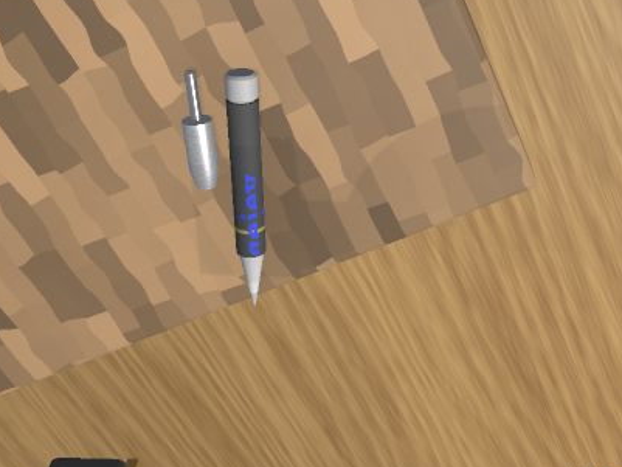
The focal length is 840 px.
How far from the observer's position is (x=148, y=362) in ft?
3.806

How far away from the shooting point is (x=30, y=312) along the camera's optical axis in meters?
0.358

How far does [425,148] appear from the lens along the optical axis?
0.306m

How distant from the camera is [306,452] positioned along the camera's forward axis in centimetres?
121.6

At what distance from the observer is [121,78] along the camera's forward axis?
30.4cm

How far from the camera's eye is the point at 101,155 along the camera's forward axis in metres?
0.319

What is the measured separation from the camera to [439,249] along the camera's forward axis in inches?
40.75

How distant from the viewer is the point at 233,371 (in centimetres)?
115.6

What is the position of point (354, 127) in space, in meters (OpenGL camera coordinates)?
(0.016, 0.038, -0.305)

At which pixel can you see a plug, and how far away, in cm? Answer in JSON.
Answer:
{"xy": [199, 138], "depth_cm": 30.1}

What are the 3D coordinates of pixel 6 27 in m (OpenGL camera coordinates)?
(-0.105, 0.071, -0.299)

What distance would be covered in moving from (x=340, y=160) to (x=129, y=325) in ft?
0.385

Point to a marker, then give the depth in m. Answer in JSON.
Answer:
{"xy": [245, 171], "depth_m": 0.304}
